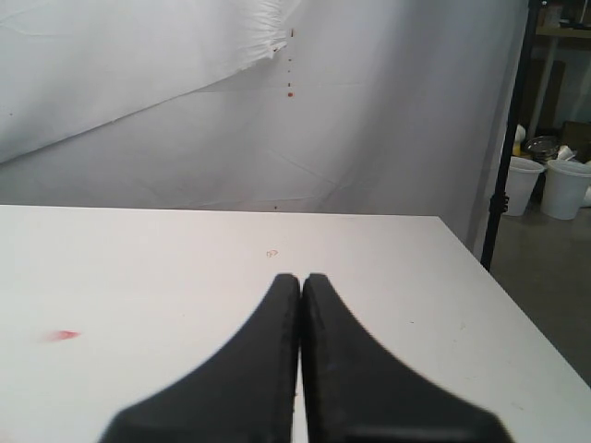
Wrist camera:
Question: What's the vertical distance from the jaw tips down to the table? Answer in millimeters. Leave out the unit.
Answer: 220

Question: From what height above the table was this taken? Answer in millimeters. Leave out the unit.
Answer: 297

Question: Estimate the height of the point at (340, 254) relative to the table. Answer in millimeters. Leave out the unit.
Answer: 0

